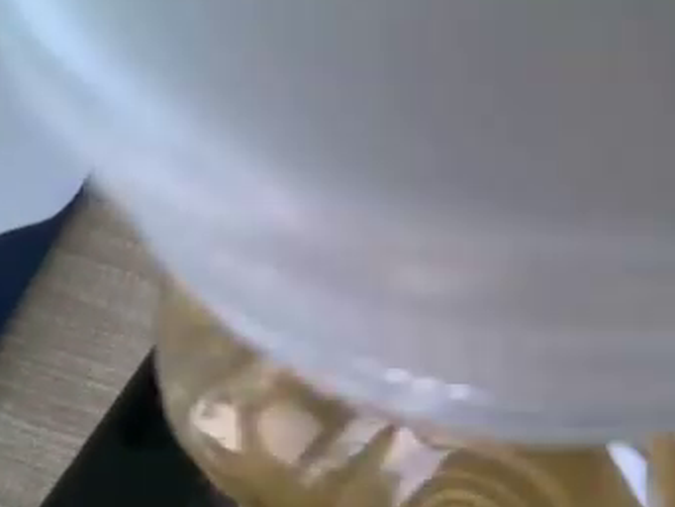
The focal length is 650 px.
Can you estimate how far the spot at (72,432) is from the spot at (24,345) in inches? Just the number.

1.1

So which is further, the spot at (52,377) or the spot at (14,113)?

spot at (52,377)

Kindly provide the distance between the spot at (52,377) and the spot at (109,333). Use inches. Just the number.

0.7

